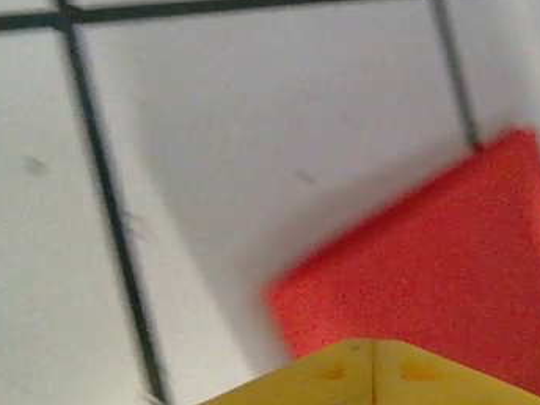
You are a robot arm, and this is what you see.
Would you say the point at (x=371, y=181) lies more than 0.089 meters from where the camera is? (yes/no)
Yes
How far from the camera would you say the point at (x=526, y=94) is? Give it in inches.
7.2 inches
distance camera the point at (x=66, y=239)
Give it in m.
0.125 meters
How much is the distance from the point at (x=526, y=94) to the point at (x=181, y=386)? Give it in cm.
12.9 centimeters
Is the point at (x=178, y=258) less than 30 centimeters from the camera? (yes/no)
Yes
